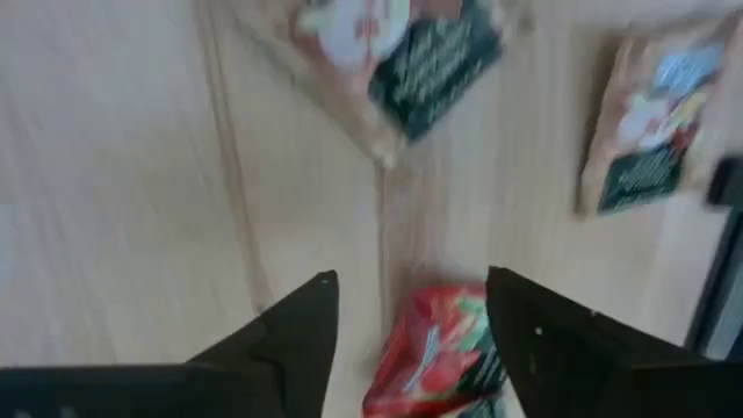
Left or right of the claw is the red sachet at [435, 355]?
right
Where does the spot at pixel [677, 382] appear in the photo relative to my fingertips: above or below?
below
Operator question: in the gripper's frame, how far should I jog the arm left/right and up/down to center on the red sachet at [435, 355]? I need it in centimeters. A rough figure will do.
right by 2 cm / down by 6 cm
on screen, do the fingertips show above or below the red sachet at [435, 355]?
above
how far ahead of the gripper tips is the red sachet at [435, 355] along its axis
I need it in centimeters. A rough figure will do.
4 cm
